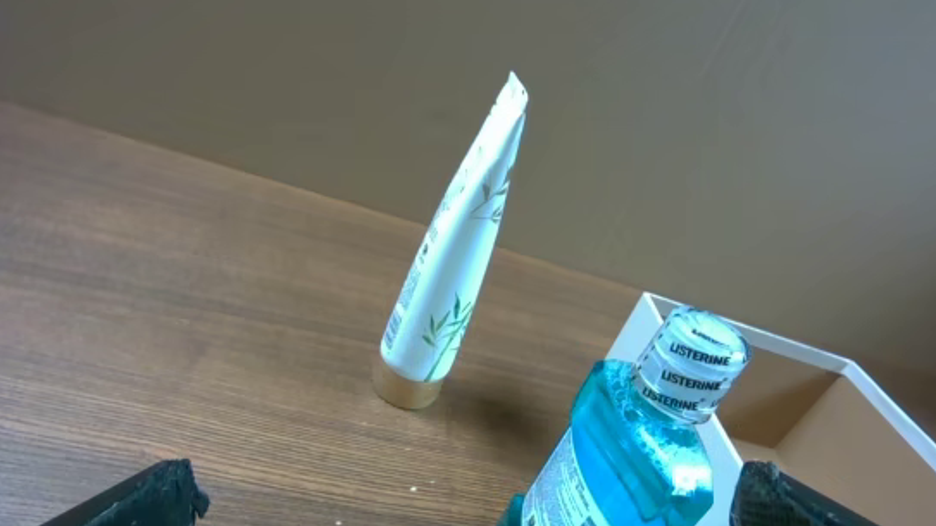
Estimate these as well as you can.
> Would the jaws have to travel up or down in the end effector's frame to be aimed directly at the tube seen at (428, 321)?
down
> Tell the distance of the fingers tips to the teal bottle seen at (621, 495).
13.2 centimeters
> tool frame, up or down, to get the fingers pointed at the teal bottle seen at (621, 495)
down
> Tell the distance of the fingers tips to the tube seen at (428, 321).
24.0 centimeters
